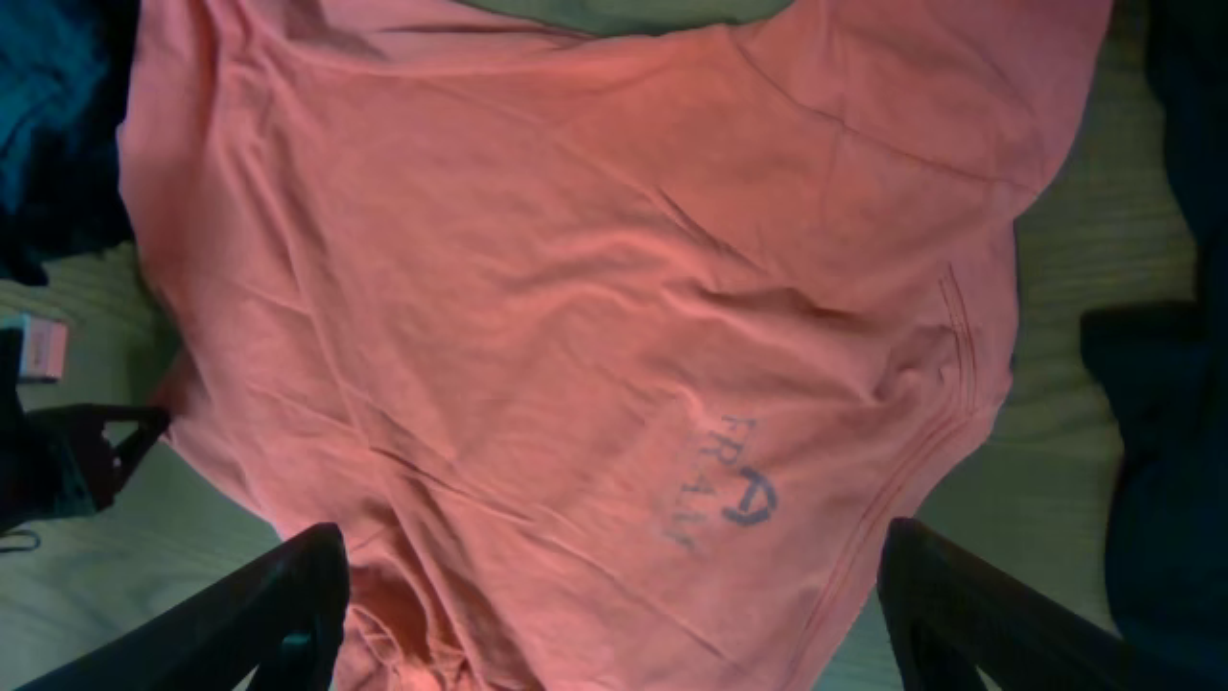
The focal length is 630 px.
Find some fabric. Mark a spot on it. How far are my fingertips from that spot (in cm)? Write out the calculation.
Where the fingertips would meet: pixel (607, 571), depth ≈ 9.5 cm
Fabric: pixel (582, 279), depth ≈ 39.8 cm
Ahead = object depth - fingertip depth = 39.8 - 9.5 = 30.3 cm
Right of the fingertips ≈ -1.6 cm
Down from the fingertips ≈ -7.5 cm
Total distance = √(ahead² + right² + down²) = √(30.3² + (-1.6)² + (-7.5)²) = 31.3 cm
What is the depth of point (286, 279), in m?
0.454
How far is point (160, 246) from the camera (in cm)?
48.2
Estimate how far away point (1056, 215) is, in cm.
33.1
